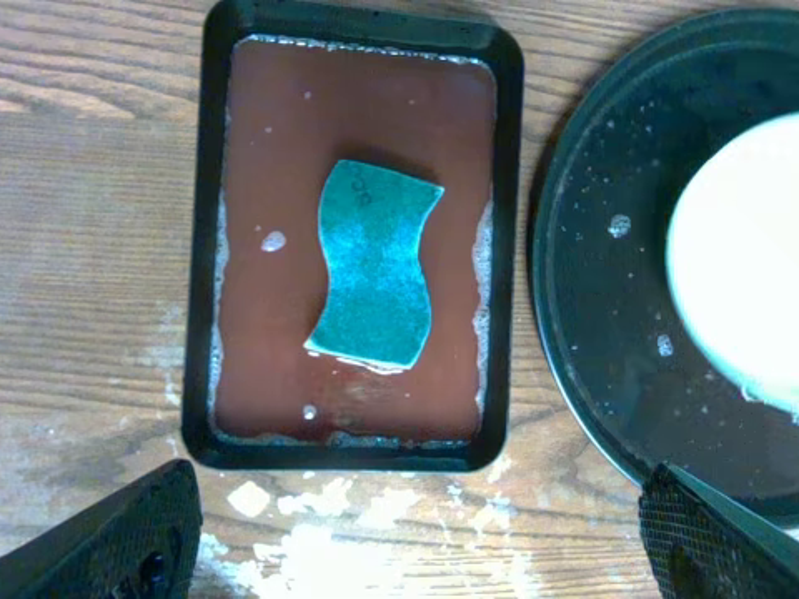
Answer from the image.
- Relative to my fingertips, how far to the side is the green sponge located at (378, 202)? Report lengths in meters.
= 0.026 left
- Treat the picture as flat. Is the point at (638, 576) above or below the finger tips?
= below
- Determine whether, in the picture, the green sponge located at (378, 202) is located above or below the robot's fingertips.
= above
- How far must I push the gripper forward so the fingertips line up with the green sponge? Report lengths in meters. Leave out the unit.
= 0.246
